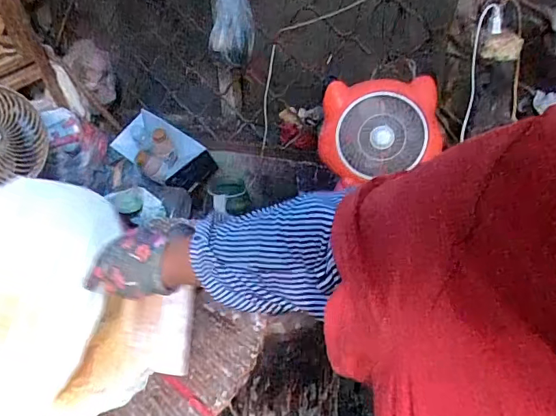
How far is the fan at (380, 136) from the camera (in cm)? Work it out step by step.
Opposite edges: (318, 137), (444, 137)
True size ≈ 27.8 cm
Size in the image = 444 − 318 = 126 px
Focal length ≈ 440 px
Distance = focal length × true size / size in the image = 440 × 27.8 / 126 = 97.1 cm
